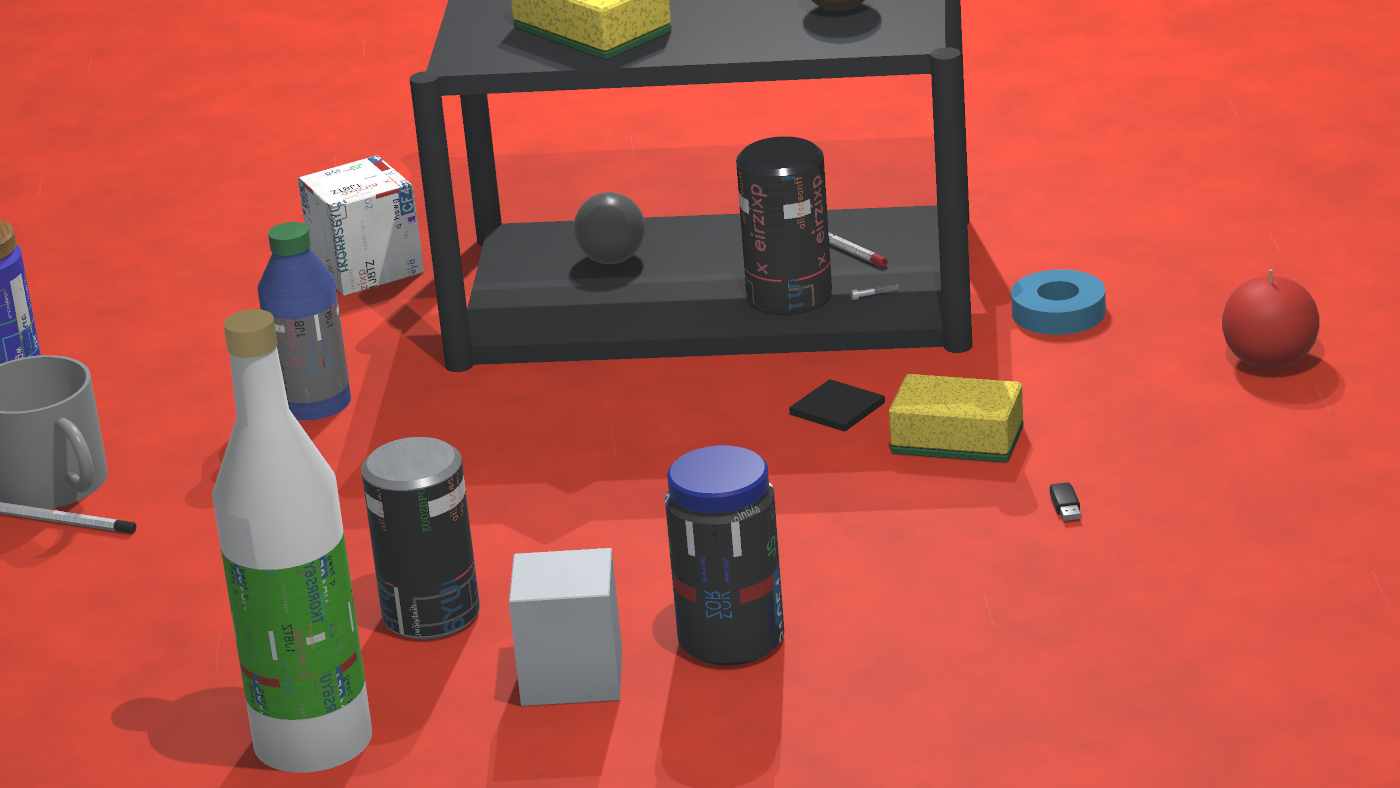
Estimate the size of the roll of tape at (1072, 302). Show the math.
Actual size: about 7.1 cm
Opposite edges: (1011, 302), (1105, 302)
Size in the image = 1105 - 1011 = 94 px
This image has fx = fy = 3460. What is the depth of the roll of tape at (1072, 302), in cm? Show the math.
Depth = focal length * actual size / size in the image = 3460 * 7.1 / 94 = 261.3 cm
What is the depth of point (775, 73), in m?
2.507
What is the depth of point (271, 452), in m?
2.082
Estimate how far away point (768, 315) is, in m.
2.640
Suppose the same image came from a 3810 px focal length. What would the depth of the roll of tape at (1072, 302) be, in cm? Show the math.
Depth = focal length * actual size / size in the image = 3810 * 7.1 / 94 = 287.8 cm
